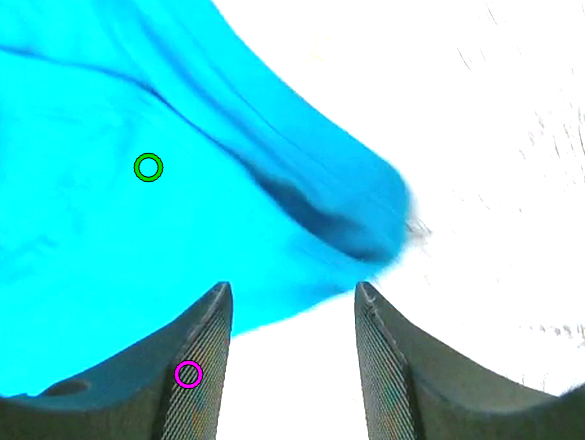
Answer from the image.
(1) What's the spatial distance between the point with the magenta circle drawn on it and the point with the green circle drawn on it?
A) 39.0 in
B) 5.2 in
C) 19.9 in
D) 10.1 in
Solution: B)
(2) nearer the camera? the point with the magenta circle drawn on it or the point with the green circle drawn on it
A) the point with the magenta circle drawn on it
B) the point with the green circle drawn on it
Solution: A)
